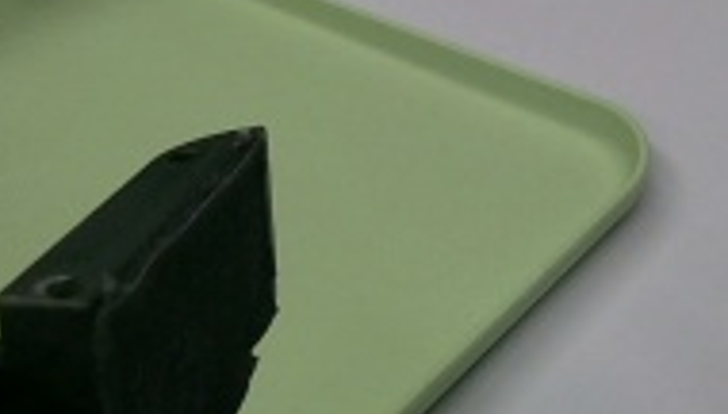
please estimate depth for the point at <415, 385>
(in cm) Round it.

Around 20 cm.

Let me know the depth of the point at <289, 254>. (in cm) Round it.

Approximately 26 cm.

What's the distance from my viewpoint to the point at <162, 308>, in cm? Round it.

Somewhere near 7 cm.

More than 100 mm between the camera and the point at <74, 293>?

no

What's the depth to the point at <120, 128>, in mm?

The depth is 335 mm.

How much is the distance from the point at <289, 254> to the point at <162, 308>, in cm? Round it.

That's roughly 19 cm.

